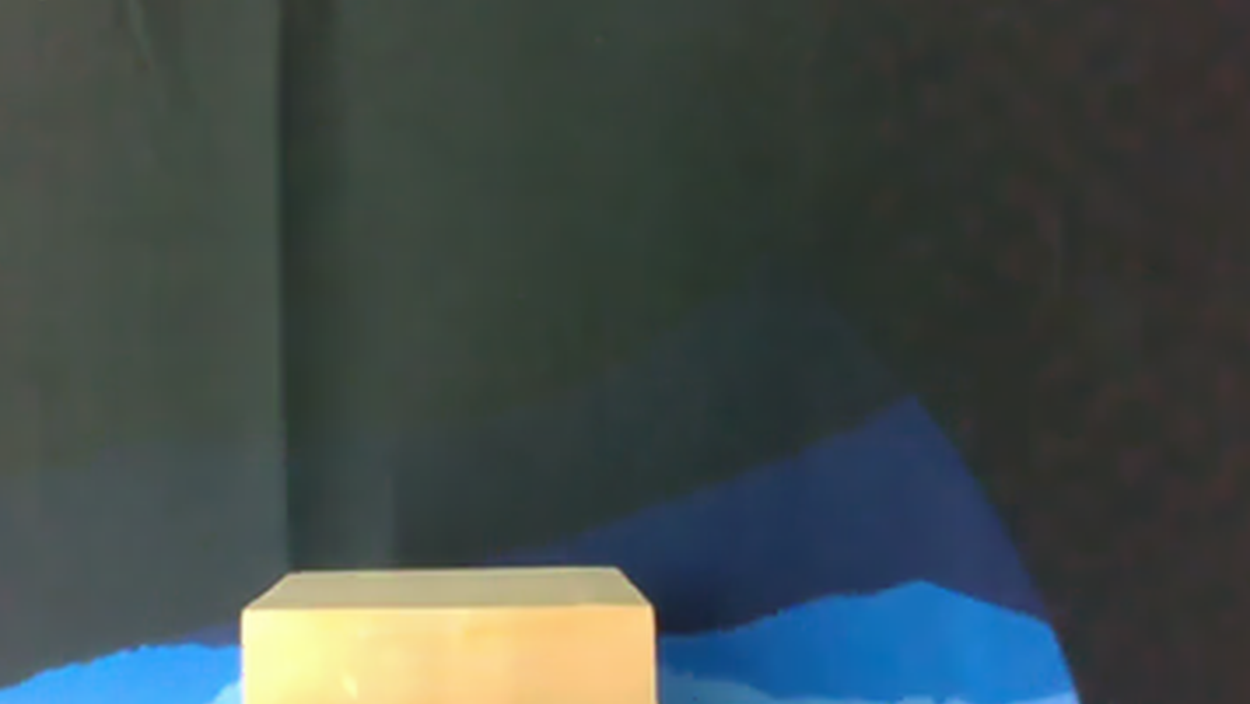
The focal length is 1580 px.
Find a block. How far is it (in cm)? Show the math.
Position in the image: (442, 677)
Edges: (243, 691), (652, 684)
Apparent size = sqrt((652 - 243)^2 + (691 - 684)^2) = 409 px
Physical size: about 4.2 cm
Depth = focal length * physical size / apparent size = 1580 * 4.2 / 409 = 16.2 cm
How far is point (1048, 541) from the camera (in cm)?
30.9
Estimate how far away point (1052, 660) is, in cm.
30.6
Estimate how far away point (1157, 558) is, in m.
0.308
